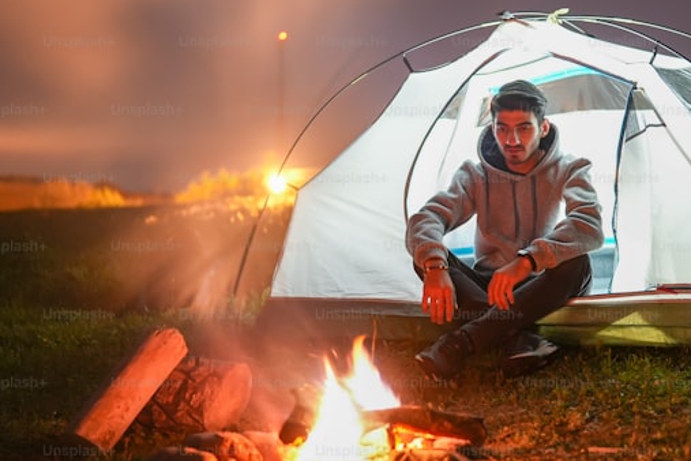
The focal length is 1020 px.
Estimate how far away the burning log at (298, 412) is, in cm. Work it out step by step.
Edge pixels: (310, 386), (289, 445)
True size ≈ 32.0 cm
Size in the image = √((310 - 289)² + (445 - 386)²) = 63 px
Depth = focal length · true size / size in the image = 1020 · 32.0 / 63 = 518.1 cm
